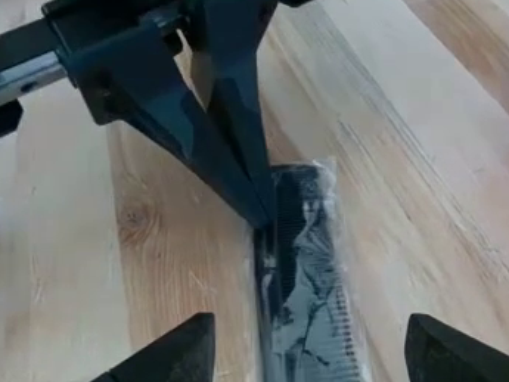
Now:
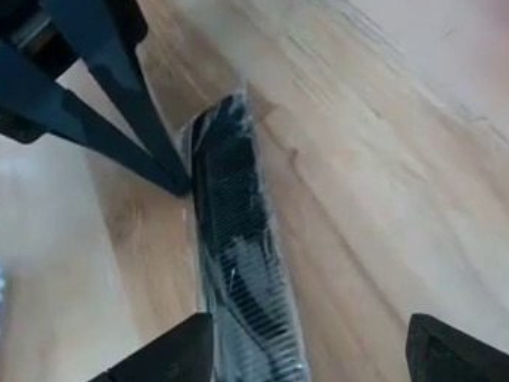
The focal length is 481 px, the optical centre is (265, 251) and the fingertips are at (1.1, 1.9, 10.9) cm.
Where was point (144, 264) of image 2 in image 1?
[152, 271]
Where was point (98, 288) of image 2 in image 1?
[94, 278]
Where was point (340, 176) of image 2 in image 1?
[366, 256]
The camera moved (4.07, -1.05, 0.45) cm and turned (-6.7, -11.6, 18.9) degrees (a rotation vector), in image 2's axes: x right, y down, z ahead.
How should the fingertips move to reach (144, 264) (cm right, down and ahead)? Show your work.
Same point in image 1: (152, 271)
Lens distortion: small
Corrected for the turn = (152, 271) rotated by (6.7, 11.6, -18.9) degrees = (253, 235)
Disparity in x = 253 - 144 = 109 px
Pixels from centre = 253 - 265 = -12 px
Depth = (focal length * move right - pixels from centre * move ahead) / disparity = (481 * 4.07 - (-12) * 0.45) / 109 = (1957.67 - (-5.4)) / 109 = 1963.07 / 109 = 18.0 cm
Right of the camera = (x - centre x) * depth / focal length = (144 - 265) * 18.0 / 481 = -4.5 cm
Down from the camera = (y - centre y) * depth / focal length = (264 - 251) * 18.0 / 481 = 0.5 cm
From the fingertips = (right, down, depth) - fingertips = (-4.5, 0.5, 18.0) - (1.1, 1.9, 10.9) = (-5.6, -1.4, 7.1) cm
Is that point where the fingertips would close? no
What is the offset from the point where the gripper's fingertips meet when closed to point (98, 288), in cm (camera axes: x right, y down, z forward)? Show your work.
Same point in image 1: (94, 278)
Lens distortion: small
Corrected for the turn = (94, 278) rotated by (6.7, 11.6, -18.9) degrees = (205, 258)
Disparity in x = 205 - 98 = 107 px
Pixels from centre = 205 - 265 = -60 px
Depth = (focal length * move right - pixels from centre * move ahead) / disparity = (481 * 4.07 - (-60) * 0.45) / 107 = (1957.67 - (-27)) / 107 = 1984.67 / 107 = 18.5 cm
Right of the camera = (x - centre x) * depth / focal length = (98 - 265) * 18.5 / 481 = -6.4 cm
Down from the camera = (y - centre y) * depth / focal length = (288 - 251) * 18.5 / 481 = 1.4 cm
From the fingertips = (right, down, depth) - fingertips = (-6.4, 1.4, 18.5) - (1.1, 1.9, 10.9) = (-7.5, -0.5, 7.6) cm
Is that point where the fingertips would close? no
